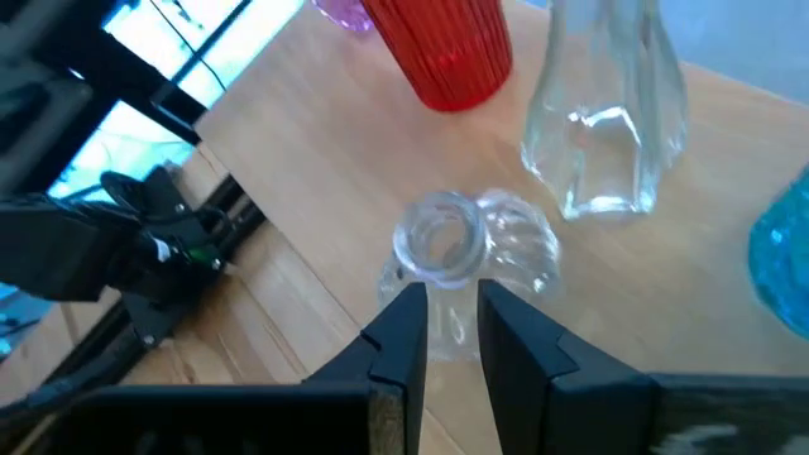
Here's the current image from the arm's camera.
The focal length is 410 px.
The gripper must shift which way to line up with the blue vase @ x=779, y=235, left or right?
Right, I think.

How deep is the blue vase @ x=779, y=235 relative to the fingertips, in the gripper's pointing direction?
Around 2.6 centimetres forward.

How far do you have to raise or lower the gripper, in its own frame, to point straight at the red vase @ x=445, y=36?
Move 7.1 centimetres up.

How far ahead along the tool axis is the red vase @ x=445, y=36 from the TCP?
Roughly 10.4 centimetres.

